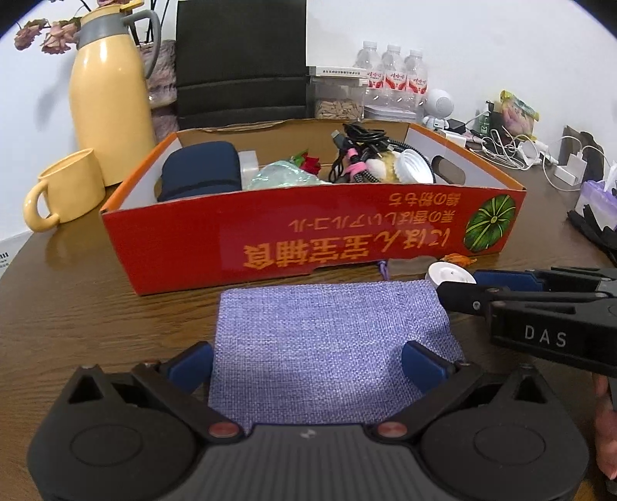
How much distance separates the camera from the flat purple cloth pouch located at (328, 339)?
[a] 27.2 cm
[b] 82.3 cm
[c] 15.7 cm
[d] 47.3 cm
c
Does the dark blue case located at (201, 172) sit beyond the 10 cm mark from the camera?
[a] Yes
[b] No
a
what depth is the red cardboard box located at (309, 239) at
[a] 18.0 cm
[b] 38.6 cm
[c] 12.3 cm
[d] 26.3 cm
a
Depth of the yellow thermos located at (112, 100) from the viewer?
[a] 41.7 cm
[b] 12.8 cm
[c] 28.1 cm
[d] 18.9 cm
c
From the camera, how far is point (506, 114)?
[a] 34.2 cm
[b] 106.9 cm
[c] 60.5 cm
c
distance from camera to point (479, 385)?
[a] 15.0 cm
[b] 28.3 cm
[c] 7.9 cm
c
